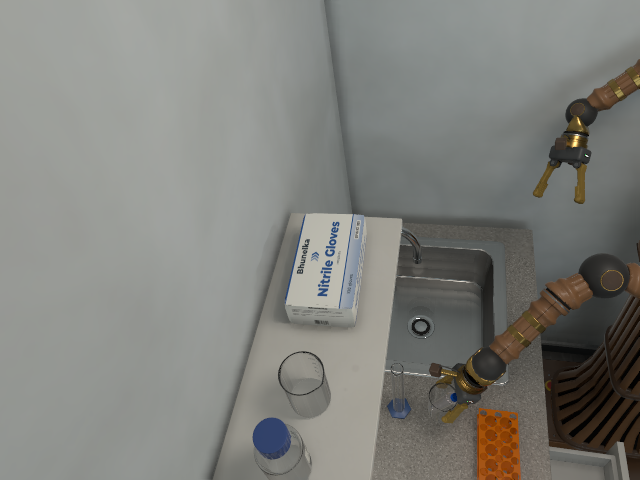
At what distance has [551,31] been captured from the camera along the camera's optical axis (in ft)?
4.142

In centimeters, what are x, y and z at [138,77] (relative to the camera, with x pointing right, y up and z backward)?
(-19.1, 17.1, -54.6)

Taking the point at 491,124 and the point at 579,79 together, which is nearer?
the point at 579,79

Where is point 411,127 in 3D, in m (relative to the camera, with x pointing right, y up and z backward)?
(0.276, 0.340, -1.568)

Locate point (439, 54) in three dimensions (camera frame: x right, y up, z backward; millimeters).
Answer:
(314, 488, -1365)

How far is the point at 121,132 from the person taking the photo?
52.3 cm

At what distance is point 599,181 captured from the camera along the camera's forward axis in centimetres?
159.5

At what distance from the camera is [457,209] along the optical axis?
180.8cm

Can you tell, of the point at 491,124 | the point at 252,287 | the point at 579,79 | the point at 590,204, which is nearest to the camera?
the point at 252,287

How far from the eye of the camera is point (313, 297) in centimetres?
89.7

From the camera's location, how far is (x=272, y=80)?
961mm

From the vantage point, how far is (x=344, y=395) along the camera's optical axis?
84.7 centimetres

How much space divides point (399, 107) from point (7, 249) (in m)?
1.282

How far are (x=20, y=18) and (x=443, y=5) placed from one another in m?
1.094

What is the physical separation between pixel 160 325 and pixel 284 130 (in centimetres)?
55.2

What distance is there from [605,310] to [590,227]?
0.538 m

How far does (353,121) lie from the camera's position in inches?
62.66

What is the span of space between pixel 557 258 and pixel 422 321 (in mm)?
582

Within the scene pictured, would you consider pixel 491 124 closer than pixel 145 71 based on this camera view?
No

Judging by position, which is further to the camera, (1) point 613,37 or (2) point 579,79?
(2) point 579,79

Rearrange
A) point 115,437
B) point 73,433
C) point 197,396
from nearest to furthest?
point 73,433 → point 115,437 → point 197,396

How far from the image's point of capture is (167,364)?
64.3cm

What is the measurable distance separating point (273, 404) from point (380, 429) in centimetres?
64.0
